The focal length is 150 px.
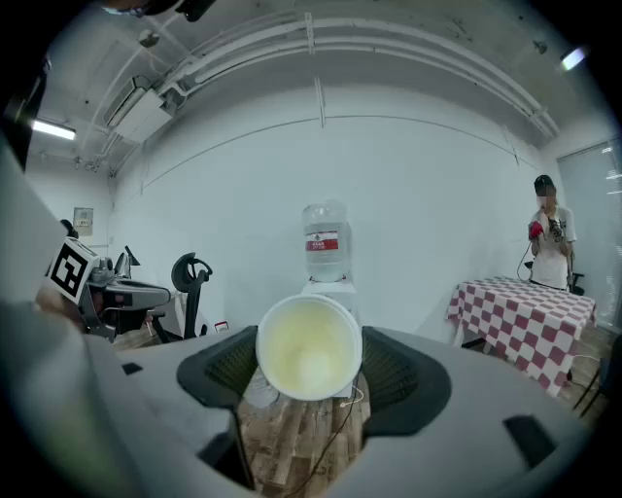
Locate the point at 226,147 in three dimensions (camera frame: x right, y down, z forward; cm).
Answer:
(-76.1, -93.8, 104.9)

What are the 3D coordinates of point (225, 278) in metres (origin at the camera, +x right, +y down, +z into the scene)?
(-0.712, 0.222, 1.111)

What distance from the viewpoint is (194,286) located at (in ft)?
1.573

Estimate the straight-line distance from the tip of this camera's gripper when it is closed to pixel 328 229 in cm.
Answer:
67.3

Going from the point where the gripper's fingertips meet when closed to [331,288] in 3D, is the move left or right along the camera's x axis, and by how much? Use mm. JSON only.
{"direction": "right", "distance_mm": 113}

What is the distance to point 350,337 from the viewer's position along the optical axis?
0.297 feet

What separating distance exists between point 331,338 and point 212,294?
1.415m

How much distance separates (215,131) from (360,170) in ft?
4.689

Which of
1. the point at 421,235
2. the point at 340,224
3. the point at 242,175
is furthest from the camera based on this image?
the point at 242,175

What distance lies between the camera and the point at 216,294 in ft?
3.720

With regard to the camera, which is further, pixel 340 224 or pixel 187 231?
pixel 187 231

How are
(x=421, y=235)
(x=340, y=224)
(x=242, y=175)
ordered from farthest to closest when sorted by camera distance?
(x=242, y=175) > (x=421, y=235) > (x=340, y=224)

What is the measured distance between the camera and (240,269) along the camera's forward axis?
1.089m

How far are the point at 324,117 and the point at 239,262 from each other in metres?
1.340

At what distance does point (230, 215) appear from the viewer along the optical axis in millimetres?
1074

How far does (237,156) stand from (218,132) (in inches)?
17.31

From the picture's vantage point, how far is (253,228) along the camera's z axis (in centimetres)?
105.5

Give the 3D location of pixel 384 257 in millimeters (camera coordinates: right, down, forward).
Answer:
(493, 37, 940)

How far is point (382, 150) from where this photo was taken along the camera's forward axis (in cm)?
89.4

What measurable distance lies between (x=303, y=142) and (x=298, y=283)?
1.059m

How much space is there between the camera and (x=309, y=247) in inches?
31.57

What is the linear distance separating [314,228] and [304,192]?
0.375m

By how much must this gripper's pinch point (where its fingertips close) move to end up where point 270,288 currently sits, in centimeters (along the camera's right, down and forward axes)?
(-30.1, 22.1, 95.7)

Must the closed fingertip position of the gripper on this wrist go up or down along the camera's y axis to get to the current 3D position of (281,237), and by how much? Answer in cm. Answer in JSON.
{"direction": "up", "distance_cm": 15.3}

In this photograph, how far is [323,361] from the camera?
0.287ft

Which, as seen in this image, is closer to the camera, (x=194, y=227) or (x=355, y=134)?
(x=355, y=134)

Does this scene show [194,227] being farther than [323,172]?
Yes
